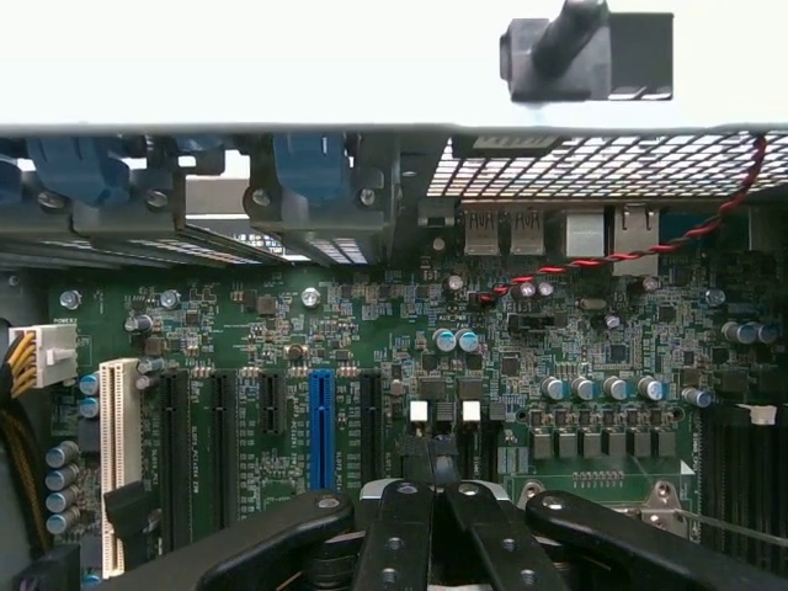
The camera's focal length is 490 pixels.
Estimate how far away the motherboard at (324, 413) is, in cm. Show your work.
Physical size ≈ 30.3 cm
Endpoints: (53, 425), (768, 395)
Size in pixels = √((768 − 53)² + (425 − 395)²) = 716 px
Depth = focal length × physical size ÷ size in pixels = 490 × 30.3 ÷ 716 = 20.7 cm
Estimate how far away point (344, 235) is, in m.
0.102
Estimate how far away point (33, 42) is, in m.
0.051
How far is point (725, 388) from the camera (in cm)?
20.1
